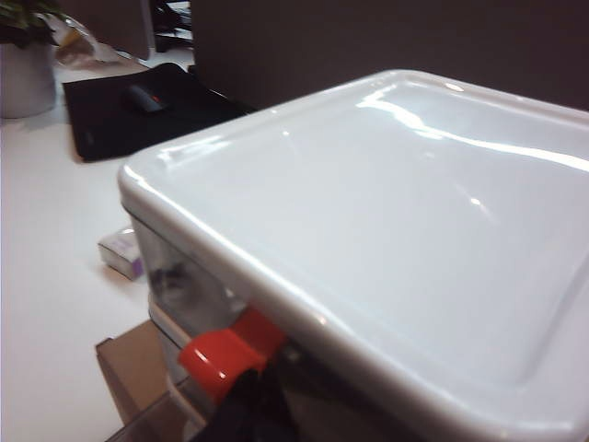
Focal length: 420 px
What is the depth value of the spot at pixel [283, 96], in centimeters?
70.9

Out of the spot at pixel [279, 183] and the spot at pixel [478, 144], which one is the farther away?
spot at pixel [478, 144]

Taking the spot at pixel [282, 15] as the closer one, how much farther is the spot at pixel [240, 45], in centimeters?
10.1

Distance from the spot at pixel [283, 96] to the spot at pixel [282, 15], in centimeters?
12.5

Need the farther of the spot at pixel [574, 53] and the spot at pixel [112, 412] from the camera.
spot at pixel [574, 53]

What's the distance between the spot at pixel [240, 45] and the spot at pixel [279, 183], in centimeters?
68.3

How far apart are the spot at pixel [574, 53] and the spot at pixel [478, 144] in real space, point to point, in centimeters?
32.7

